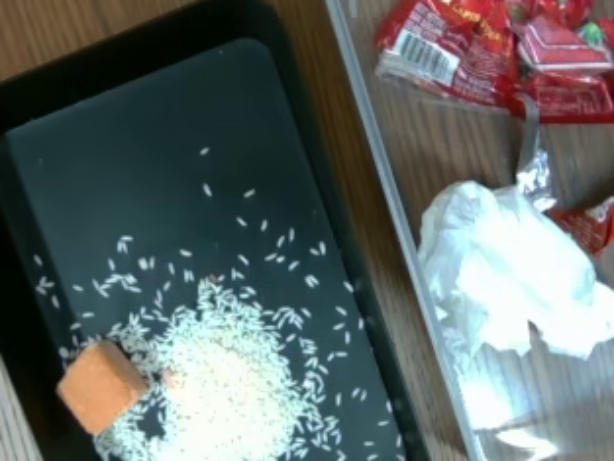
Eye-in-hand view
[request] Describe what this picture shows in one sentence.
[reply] A black tray holding scattered white grains and an orange block sits on a wood-grain surface beside a clear container with red wrappers and a crumpled white item.
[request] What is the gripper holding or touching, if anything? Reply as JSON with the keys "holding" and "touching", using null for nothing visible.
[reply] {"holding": null, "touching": null}
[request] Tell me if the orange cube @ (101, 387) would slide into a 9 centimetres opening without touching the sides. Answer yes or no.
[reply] Yes.
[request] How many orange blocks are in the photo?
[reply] There is one orange block.
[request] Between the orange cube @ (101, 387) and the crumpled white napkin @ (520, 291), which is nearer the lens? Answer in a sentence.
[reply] That would be the crumpled white napkin.
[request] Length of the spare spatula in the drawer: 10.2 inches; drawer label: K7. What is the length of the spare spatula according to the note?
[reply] 10.2 inches
